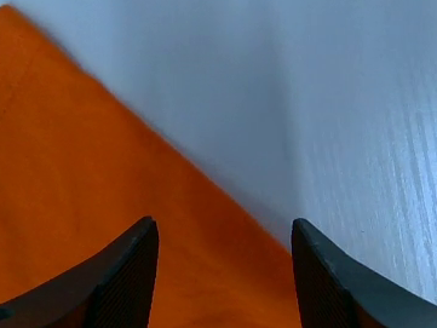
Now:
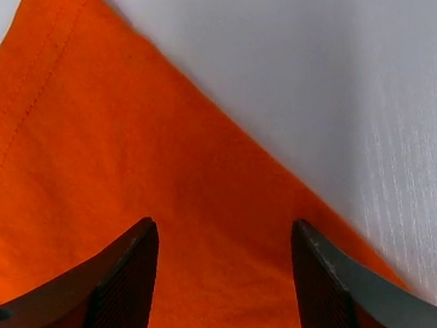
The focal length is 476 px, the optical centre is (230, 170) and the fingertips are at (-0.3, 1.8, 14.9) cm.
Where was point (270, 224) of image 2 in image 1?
[213, 241]
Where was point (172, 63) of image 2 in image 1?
[119, 100]
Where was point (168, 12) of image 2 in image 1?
[115, 57]
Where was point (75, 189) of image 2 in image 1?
[29, 217]
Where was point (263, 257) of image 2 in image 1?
[207, 270]
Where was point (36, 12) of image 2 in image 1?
out of view
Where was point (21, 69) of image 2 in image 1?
out of view
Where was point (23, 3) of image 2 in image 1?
out of view
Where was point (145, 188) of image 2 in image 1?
[97, 214]
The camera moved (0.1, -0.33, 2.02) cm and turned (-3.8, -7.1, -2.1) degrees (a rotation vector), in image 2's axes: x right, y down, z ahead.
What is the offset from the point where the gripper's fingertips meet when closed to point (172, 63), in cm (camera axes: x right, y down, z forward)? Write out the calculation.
Same point in image 1: (119, 100)
Lens distortion: small
With the camera's turn undone = (119, 100) rotated by (3.8, 7.1, 2.1) degrees = (182, 66)
Disparity in x = 182 - 172 = 10 px
Pixels from centre = 182 - 230 = -48 px
Depth = (focal length * move right - pixels from centre * move ahead) / disparity = (476 * 0.1 - (-48) * 2.02) / 10 = (47.6 - (-96.96)) / 10 = 144.56 / 10 = 14.5 cm
Right of the camera = (x - centre x) * depth / focal length = (172 - 230) * 14.5 / 476 = -1.8 cm
Down from the camera = (y - centre y) * depth / focal length = (63 - 170) * 14.5 / 476 = -3.3 cm
Offset = (right, down, depth) - fingertips = (-1.8, -3.3, 14.5) - (-0.3, 1.8, 14.9) = (-1.5, -5.1, -0.4) cm
Between the fingers? no
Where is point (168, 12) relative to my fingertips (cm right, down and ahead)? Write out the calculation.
Same point in image 1: (115, 57)
Lens distortion: small
With the camera's turn undone = (115, 57) rotated by (3.8, 7.1, 2.1) degrees = (179, 23)
Disparity in x = 179 - 168 = 11 px
Pixels from centre = 179 - 230 = -51 px
Depth = (focal length * move right - pixels from centre * move ahead) / disparity = (476 * 0.1 - (-51) * 2.02) / 11 = (47.6 - (-103.02)) / 11 = 150.62 / 11 = 13.7 cm
Right of the camera = (x - centre x) * depth / focal length = (168 - 230) * 13.7 / 476 = -1.8 cm
Down from the camera = (y - centre y) * depth / focal length = (12 - 170) * 13.7 / 476 = -4.5 cm
Offset = (right, down, depth) - fingertips = (-1.8, -4.5, 13.7) - (-0.3, 1.8, 14.9) = (-1.5, -6.3, -1.2) cm
Between the fingers? no
